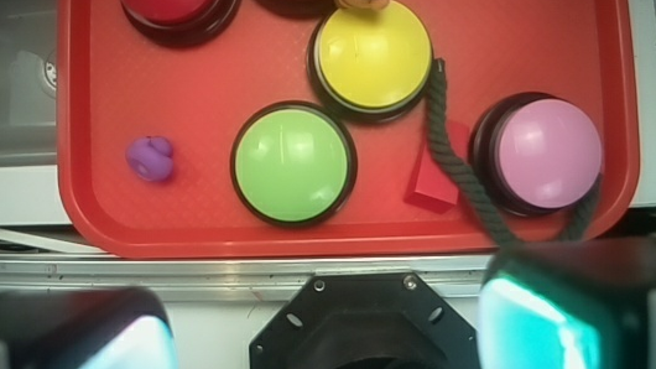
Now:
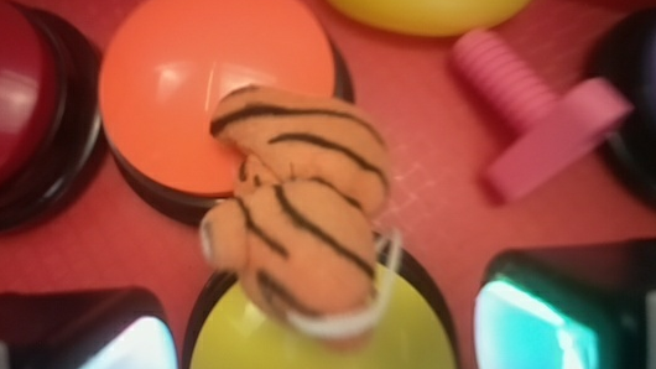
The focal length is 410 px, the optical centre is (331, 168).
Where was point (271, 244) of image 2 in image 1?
out of view
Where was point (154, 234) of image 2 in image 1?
[276, 27]
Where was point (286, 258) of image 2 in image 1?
out of view
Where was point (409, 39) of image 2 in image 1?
out of view
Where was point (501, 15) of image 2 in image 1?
out of view
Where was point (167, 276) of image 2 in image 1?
[288, 45]
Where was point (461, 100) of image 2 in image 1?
out of view
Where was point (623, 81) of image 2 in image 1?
out of view
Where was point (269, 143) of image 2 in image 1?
out of view
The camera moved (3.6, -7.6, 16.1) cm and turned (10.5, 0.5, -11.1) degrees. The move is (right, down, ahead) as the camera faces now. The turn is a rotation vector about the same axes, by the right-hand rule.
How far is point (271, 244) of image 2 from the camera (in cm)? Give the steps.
Match in image 1: out of view, so can't triangulate
Depth by eye ~ 7.5 cm
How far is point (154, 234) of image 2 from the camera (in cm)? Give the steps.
Match in image 1: (276, 27)
Lens distortion: small
With the camera's turn undone = (276, 27) rotated by (-10.5, -0.5, 11.1) degrees = (295, 99)
Disparity in x = 295 - 154 = 141 px
Pixels from centre = 295 - 331 = -36 px
Depth = (focal length * move right - pixels from centre * move ahead) / disparity = (410 * 3.6 - (-36) * 16.1) / 141 = (1476 - (-579.6)) / 141 = 2055.6 / 141 = 14.6 cm
